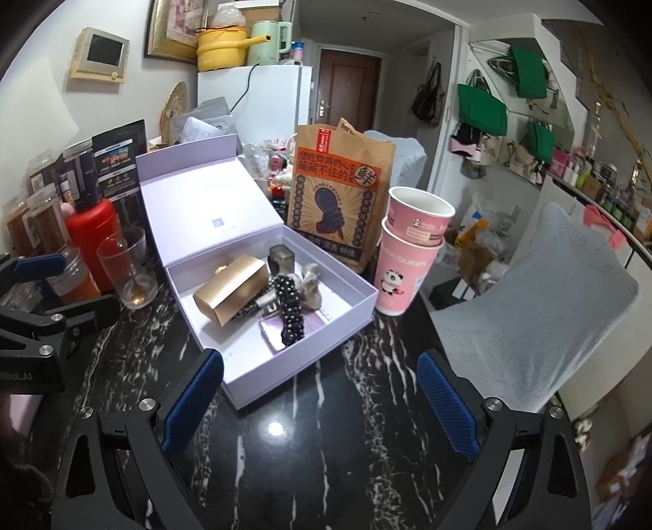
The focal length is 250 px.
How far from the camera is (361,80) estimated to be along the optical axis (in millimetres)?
2876

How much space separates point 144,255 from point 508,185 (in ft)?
8.030

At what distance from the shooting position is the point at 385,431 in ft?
0.761

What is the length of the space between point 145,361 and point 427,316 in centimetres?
42.1

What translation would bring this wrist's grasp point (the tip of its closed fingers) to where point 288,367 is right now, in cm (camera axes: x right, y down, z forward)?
(-3.7, 6.1, 13.4)

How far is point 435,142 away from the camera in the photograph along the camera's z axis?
5.659 feet

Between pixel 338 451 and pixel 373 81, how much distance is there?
4.195m

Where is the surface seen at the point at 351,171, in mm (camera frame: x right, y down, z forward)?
(45, -158, 346)

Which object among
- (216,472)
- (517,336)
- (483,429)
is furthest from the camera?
(517,336)

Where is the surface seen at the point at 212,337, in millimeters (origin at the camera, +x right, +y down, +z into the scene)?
(-144, 78, 306)

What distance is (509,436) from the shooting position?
1.92 inches

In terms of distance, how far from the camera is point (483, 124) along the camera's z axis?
49.67 inches

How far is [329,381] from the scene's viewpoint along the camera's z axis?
27.9 cm

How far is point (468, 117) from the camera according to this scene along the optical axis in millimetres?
1260

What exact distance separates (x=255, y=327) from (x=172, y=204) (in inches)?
10.50

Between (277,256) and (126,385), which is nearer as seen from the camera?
(126,385)

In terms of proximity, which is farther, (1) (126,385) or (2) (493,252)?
(2) (493,252)

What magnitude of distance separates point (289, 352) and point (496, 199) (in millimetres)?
2373

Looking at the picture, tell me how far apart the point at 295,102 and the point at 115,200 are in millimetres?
855

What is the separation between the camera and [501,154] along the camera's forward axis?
5.184ft

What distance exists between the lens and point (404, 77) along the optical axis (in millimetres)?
2149

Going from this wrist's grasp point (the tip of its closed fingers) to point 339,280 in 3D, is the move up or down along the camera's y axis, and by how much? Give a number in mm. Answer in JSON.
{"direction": "up", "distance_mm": 33}

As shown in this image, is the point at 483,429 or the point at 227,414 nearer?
the point at 483,429

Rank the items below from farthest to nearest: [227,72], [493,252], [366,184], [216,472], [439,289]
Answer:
[493,252]
[439,289]
[227,72]
[366,184]
[216,472]

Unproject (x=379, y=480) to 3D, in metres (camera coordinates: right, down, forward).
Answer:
(0.058, 0.203, 0.187)

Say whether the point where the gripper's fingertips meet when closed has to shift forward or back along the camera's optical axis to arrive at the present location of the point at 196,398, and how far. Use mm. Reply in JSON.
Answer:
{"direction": "back", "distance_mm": 49}

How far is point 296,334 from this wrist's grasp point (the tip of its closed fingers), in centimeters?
15.9
